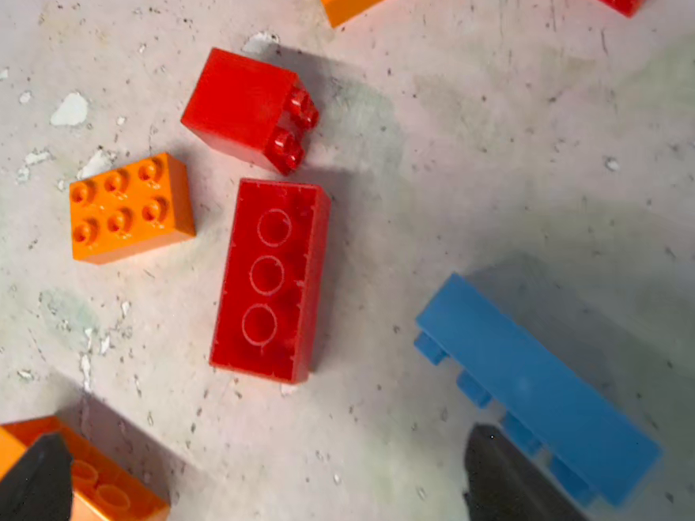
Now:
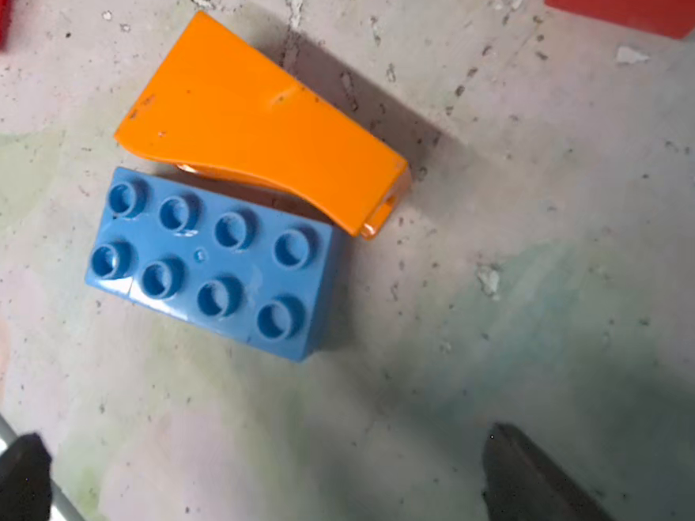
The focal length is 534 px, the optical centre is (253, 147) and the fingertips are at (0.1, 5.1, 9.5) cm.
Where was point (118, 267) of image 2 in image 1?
out of view
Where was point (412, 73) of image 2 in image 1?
[163, 417]
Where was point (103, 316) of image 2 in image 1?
out of view
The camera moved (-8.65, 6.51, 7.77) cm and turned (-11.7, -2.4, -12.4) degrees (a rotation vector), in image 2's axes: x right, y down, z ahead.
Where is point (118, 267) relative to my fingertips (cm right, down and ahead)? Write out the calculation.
Match in image 1: out of view, so can't triangulate
Depth by eye ≈ 14.1 cm
Right of the camera ≈ -3.6 cm
Down from the camera ≈ 3.0 cm
Offset = (right, down, depth) − fingertips = (-3.6, 3.0, 14.1) − (0.1, 5.1, 9.5) = (-3.7, -2.1, 4.6) cm
Is that point where the fingertips would close? no
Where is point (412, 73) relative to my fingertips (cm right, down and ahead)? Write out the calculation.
Match in image 1: (163, 417)
Lens distortion: small
Without the rotation = (163, 417) rotated by (11.7, 2.4, 12.4) degrees = (151, 270)
Disparity in x = 151 − 412 = -261 px
Pixels from centre = 151 − 253 = -102 px
Depth = (focal length × move right − pixels from centre × move ahead) ÷ disparity = (534 × (-8.65) − (-102) × 7.77) ÷ (-261) = (-4619.1 − (-792.54)) ÷ (-261) = -3826.56 ÷ (-261) = 14.7 cm
Right of the camera = (x − centre x) × depth ÷ focal length = (412 − 253) × 14.7 ÷ 534 = 4.4 cm
Down from the camera = (y − centre y) × depth ÷ focal length = (73 − 147) × 14.7 ÷ 534 = -2.0 cm
Offset = (right, down, depth) − fingertips = (4.4, -2.0, 14.7) − (0.1, 5.1, 9.5) = (4.3, -7.1, 5.2) cm
Is that point where the fingertips would close? no
